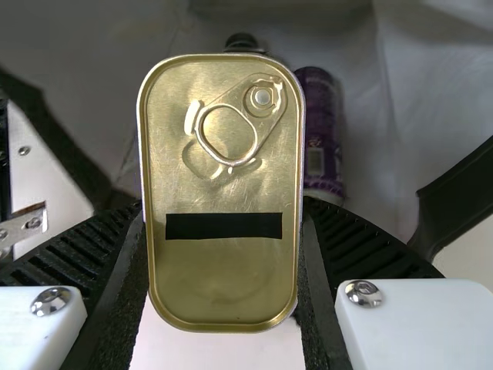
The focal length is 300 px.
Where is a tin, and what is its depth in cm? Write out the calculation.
Location: (223, 274)
Endpoints: (220, 53), (220, 331)
Apparent size = 331 - 53 = 278 px
Real size ≈ 9.2 cm
Distance from the camera = focal length · real size / apparent size = 300 · 9.2 / 278 = 9.9 cm
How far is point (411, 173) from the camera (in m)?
0.299
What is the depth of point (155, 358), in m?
0.256
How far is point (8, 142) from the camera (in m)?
0.383
